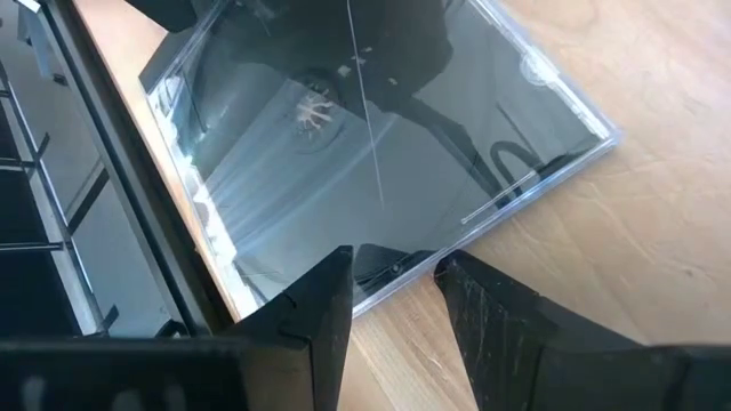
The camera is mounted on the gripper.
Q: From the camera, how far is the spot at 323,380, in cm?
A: roughly 6.7 centimeters
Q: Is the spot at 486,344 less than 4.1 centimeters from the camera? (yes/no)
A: no
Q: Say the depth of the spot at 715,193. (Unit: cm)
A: roughly 7.7 centimeters
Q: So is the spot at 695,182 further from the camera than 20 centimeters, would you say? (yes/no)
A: no
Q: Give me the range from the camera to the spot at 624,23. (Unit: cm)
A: roughly 8.6 centimeters
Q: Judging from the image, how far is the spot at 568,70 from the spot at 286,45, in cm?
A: roughly 9.1 centimeters
